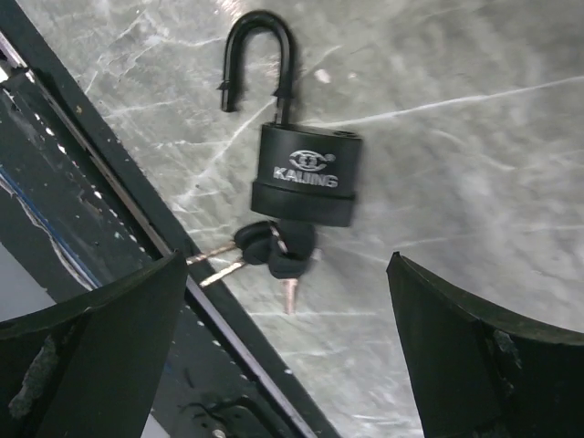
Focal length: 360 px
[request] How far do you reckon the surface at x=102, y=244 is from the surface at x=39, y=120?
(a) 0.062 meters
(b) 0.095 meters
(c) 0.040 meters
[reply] (b)
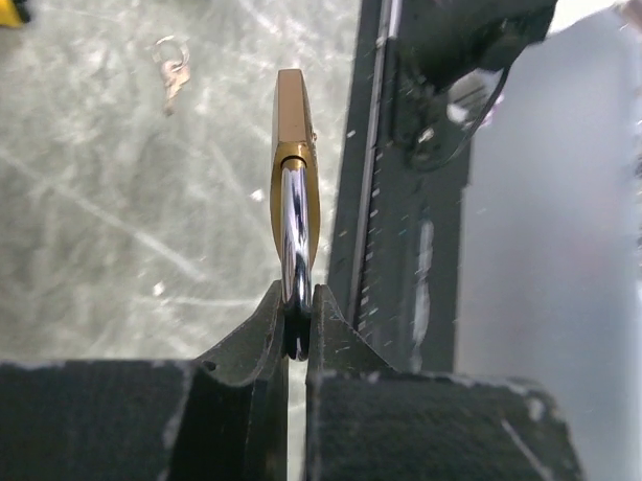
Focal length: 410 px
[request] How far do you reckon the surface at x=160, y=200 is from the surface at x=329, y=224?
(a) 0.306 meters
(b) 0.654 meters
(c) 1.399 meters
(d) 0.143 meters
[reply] (d)
